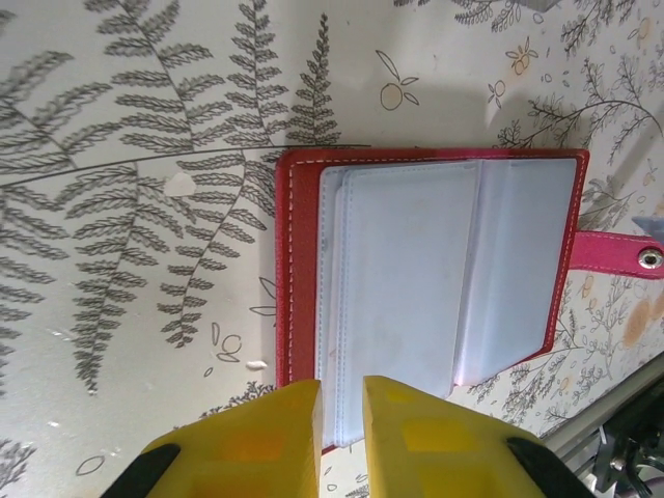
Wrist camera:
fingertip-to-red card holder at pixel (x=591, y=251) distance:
17 centimeters
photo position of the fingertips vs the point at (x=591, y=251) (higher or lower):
lower
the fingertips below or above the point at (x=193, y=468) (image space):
above
